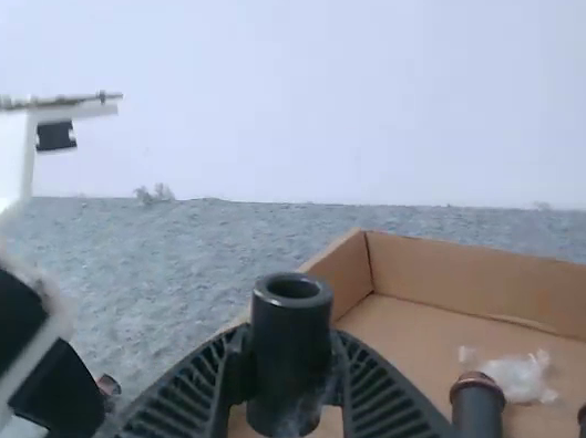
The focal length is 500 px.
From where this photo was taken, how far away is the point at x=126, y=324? 29.9 cm
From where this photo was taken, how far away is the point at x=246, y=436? 20.1 cm
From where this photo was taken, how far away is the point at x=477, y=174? 37.6 cm
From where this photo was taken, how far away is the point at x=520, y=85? 34.3 cm
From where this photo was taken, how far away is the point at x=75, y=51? 48.2 cm
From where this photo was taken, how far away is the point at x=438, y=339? 24.2 cm
